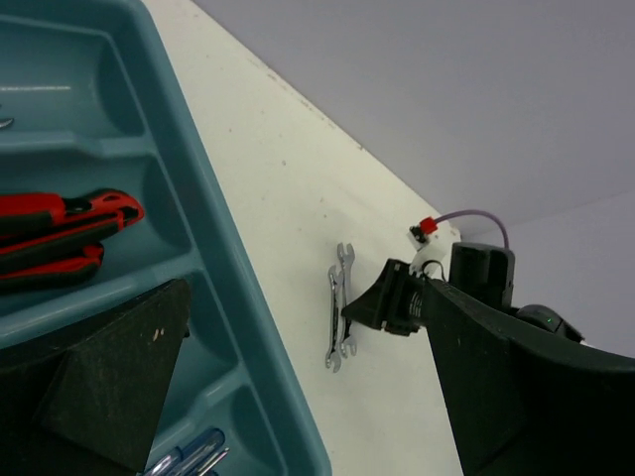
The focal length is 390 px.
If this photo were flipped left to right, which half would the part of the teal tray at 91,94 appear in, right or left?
right
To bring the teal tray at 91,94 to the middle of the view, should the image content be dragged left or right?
right
